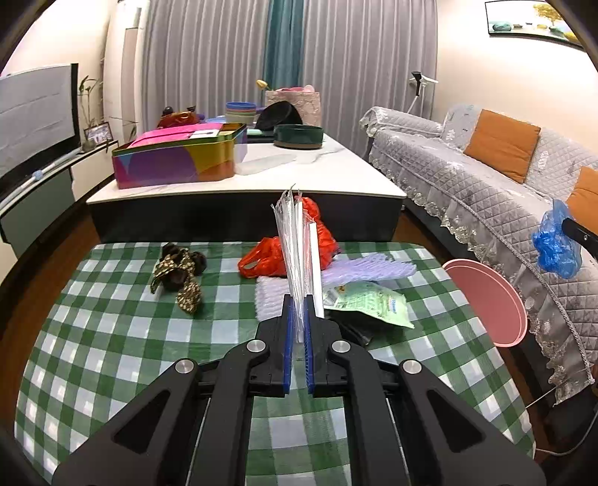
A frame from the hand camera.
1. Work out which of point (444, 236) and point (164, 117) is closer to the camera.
point (164, 117)
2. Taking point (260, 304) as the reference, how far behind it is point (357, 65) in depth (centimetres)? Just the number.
138.9
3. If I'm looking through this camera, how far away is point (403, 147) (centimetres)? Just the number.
116.6
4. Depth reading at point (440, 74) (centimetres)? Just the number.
153.1
